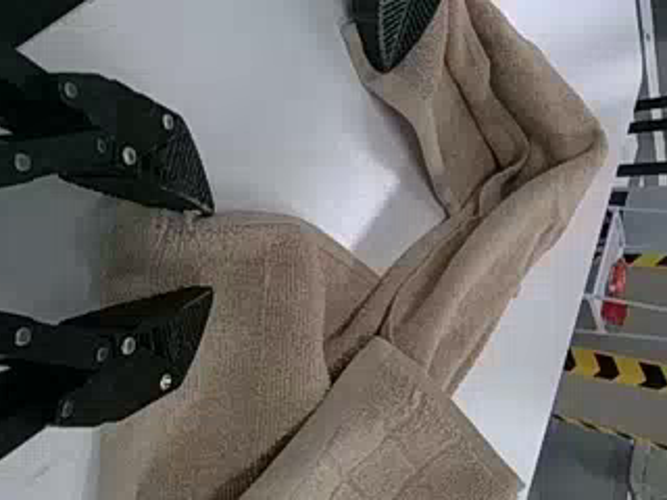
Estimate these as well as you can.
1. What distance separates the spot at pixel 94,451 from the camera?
The camera is 0.184 meters from the spot at pixel 94,451.
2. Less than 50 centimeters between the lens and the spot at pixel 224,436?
Yes.
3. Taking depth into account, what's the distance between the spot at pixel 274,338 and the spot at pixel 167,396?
My estimate is 0.051 meters.
